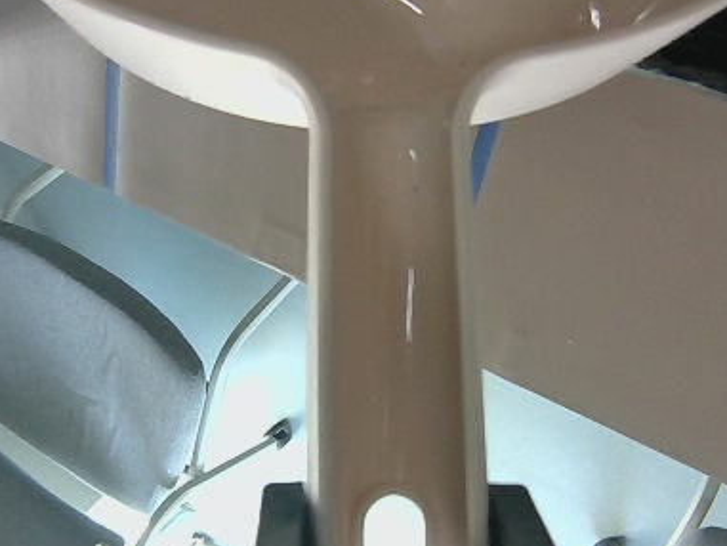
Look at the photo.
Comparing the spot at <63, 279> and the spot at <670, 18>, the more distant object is the spot at <63, 279>.
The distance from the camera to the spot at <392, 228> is 6 inches.
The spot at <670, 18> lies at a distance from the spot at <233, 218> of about 16 inches.
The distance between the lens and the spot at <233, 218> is 21 inches.
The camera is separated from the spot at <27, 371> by 53 inches.
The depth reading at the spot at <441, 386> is 6 inches.
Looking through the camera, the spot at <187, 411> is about 48 inches away.
